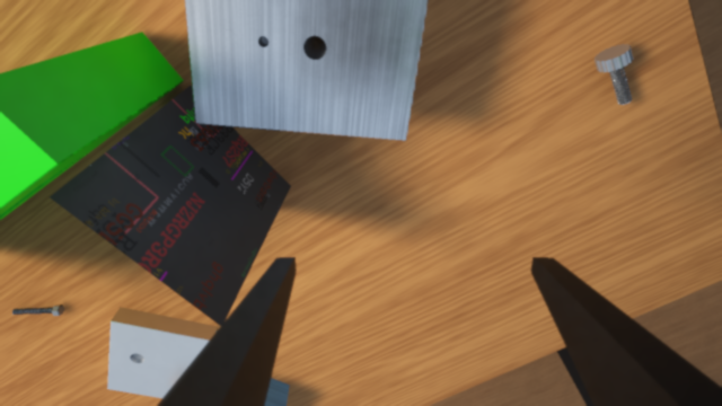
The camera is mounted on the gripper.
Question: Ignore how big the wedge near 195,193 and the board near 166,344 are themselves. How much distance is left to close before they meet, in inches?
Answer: approx. 5.0 in

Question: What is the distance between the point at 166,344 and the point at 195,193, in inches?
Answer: approx. 7.2 in

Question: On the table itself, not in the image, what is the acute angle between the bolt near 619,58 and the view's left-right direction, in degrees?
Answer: approx. 61 degrees

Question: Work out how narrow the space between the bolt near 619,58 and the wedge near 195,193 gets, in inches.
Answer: approx. 8.2 in

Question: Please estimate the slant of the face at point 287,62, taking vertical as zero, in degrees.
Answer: approx. 90 degrees

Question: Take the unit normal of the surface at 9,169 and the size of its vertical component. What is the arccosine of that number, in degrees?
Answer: approx. 0 degrees

